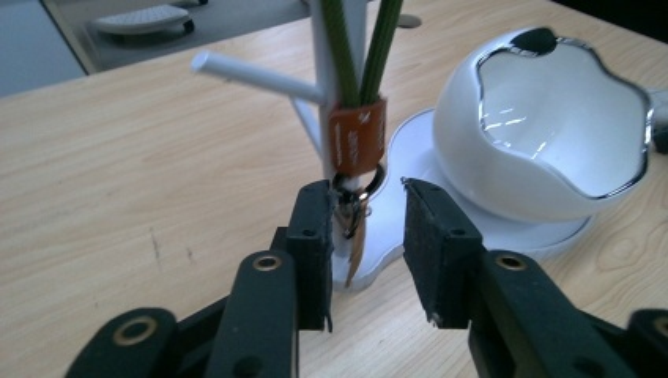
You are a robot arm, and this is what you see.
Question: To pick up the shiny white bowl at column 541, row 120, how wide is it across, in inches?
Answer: Probably around 4.7 in.

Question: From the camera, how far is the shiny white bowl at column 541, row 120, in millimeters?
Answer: About 262 mm.

